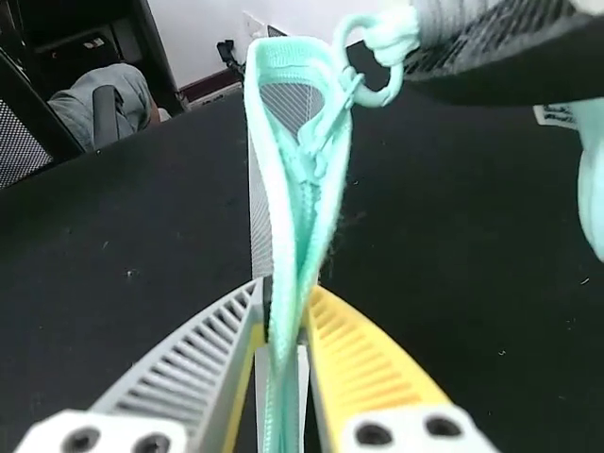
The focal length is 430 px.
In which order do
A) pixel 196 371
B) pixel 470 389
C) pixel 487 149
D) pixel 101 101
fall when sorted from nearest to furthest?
pixel 196 371 → pixel 470 389 → pixel 487 149 → pixel 101 101

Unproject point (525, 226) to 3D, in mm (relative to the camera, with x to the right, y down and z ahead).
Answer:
(180, 5, 333)

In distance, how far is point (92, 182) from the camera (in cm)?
41.1

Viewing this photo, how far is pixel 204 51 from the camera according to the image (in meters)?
1.82

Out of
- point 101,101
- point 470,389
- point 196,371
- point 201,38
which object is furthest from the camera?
point 201,38

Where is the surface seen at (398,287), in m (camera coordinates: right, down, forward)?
(0.078, 0.048, 0.311)

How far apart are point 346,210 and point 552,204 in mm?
162

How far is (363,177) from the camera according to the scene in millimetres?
380

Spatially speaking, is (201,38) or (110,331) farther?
(201,38)

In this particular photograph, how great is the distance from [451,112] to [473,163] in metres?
0.07

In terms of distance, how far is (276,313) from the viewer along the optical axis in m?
0.12

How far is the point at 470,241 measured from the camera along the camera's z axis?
12.97 inches

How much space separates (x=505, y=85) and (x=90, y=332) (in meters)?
0.31

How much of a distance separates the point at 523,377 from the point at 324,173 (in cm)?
21.4

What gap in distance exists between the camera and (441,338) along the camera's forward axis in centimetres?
28.5

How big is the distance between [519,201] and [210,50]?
172.6cm

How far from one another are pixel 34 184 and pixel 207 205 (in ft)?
0.59

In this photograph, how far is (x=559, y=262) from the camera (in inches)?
12.26

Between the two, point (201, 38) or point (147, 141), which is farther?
point (201, 38)

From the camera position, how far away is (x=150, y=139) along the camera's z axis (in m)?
0.44

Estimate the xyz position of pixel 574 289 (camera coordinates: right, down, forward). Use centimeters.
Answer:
(19.5, 4.7, 29.8)

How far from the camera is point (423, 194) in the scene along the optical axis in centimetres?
36.2

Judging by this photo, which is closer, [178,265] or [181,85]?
[178,265]
